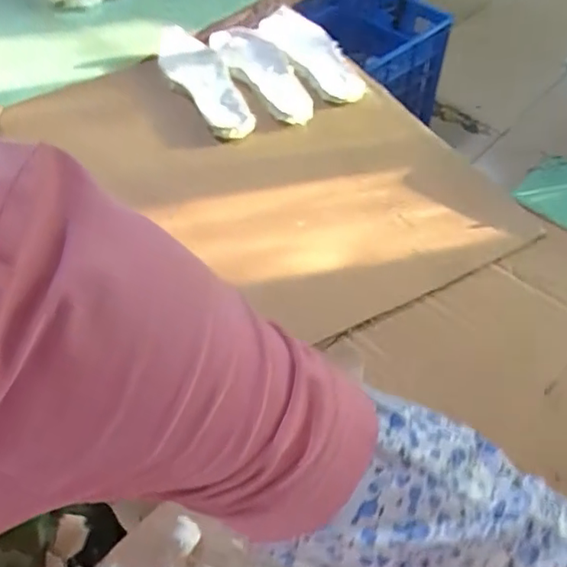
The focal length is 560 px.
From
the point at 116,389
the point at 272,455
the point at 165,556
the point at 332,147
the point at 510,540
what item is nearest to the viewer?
the point at 116,389

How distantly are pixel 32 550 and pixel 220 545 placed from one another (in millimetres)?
177

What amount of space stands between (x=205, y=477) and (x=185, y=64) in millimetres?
810

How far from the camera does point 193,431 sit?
179mm

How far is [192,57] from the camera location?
0.884 meters

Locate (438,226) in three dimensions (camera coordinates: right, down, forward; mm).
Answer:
(187, -69, 676)

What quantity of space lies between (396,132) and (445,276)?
24.2 cm

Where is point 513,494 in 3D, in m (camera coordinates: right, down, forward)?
(0.092, 0.085, 0.223)

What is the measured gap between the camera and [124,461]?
18.1 cm

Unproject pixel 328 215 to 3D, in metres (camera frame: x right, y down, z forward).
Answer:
(0.058, -0.087, 0.713)

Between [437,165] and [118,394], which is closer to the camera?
[118,394]

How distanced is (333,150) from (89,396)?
27.02 inches

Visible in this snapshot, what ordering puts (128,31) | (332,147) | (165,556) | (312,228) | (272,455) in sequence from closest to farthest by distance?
(272,455)
(165,556)
(312,228)
(332,147)
(128,31)

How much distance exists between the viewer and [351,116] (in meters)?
0.801

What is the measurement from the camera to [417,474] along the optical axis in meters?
0.211

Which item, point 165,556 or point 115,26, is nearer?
point 165,556

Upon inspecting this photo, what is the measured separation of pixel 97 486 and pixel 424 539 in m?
0.119

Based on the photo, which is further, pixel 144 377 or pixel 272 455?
pixel 272 455

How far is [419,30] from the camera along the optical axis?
5.500 feet

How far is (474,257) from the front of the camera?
2.126 feet

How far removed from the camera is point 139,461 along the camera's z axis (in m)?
0.182

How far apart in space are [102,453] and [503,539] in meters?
0.153

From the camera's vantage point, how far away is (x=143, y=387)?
0.540 feet
